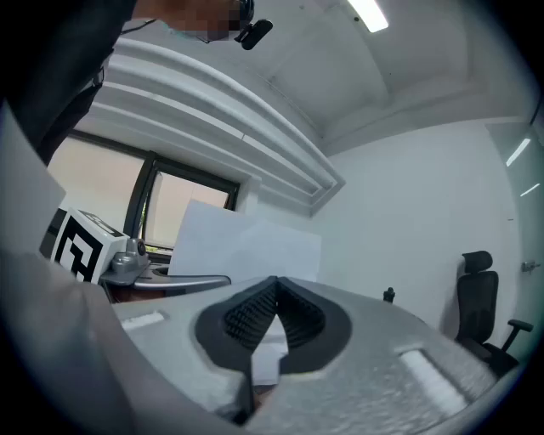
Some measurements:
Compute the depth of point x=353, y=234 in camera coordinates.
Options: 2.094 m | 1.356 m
1.356 m

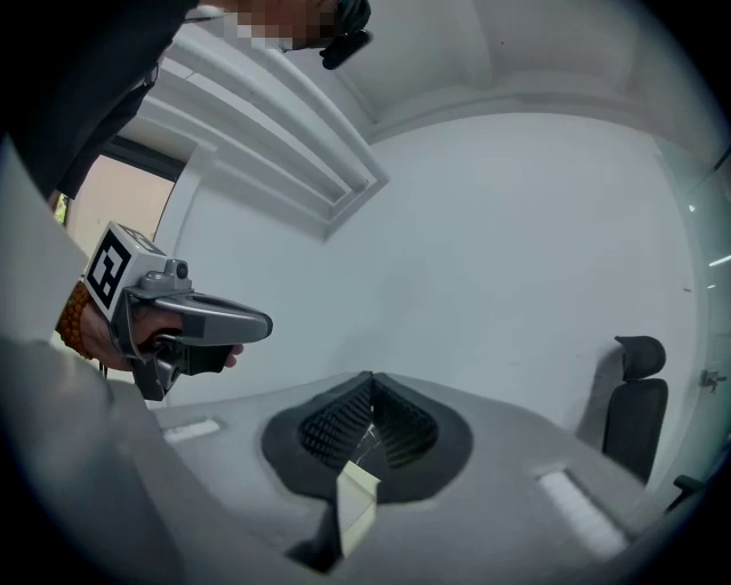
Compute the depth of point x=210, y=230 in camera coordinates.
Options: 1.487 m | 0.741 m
0.741 m

